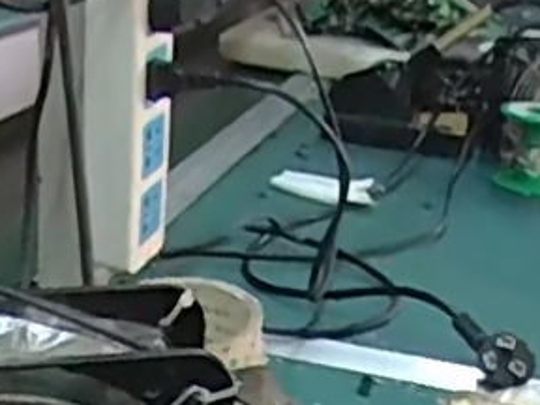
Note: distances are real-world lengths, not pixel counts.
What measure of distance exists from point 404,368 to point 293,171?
359 mm

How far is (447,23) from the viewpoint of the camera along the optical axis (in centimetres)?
147.4

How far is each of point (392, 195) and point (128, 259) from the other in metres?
0.37

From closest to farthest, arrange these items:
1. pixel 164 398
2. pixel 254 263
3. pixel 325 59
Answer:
pixel 164 398 < pixel 254 263 < pixel 325 59

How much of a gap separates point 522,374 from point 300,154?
47.2cm

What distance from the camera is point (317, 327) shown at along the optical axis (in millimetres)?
682

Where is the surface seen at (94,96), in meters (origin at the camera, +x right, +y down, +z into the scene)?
(-0.099, -0.060, 0.595)

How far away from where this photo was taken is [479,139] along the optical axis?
41.84 inches

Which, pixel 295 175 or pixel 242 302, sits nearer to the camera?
pixel 242 302

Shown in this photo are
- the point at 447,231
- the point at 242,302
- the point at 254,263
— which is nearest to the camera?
the point at 242,302

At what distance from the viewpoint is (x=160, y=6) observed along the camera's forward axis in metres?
0.59

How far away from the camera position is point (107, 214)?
62.2 centimetres

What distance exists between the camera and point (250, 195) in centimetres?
91.6

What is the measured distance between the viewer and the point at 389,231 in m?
0.89

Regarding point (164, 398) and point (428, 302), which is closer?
point (164, 398)

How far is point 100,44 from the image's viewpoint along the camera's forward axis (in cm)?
58.8

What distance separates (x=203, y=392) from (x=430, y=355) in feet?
1.17

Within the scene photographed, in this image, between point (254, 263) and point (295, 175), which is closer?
point (254, 263)

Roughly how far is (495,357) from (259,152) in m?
0.45

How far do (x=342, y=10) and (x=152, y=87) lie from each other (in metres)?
0.90

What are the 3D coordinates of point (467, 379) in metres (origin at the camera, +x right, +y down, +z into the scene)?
(0.117, 0.104, 0.625)

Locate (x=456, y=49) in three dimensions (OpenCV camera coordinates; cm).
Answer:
(20.4, -16.7, 115.3)

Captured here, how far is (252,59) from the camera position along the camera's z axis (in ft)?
4.60
